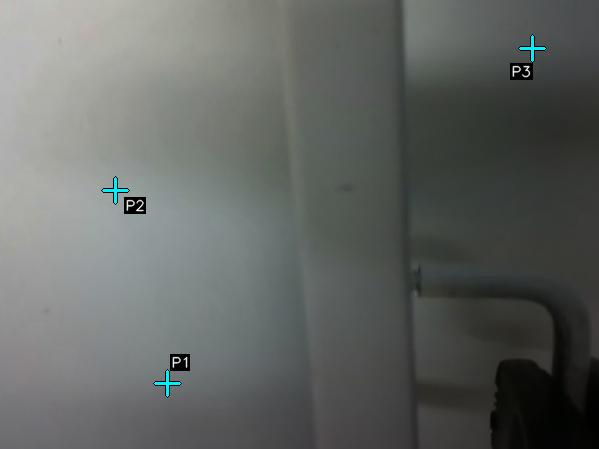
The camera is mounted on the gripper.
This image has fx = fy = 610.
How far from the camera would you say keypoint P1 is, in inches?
6.4 inches
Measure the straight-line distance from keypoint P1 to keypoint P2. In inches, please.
2.1 inches
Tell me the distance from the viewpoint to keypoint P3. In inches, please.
4.6 inches
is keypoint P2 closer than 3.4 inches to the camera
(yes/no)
no
